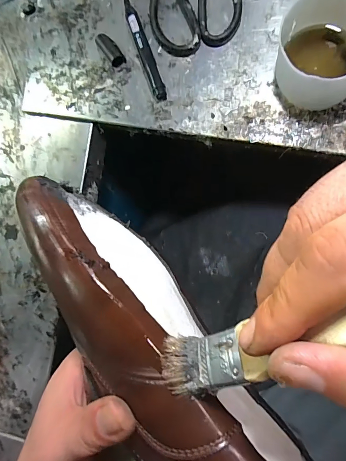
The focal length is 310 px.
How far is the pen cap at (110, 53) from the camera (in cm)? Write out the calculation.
Edge pixels: (99, 33), (121, 65)
True span ≈ 4.7 cm
Span in pixels = √((121 − 99)² + (65 − 33)²) = 39 px
Distance = focal length × true span / span in pixels = 310 × 4.7 / 39 = 37.4 cm
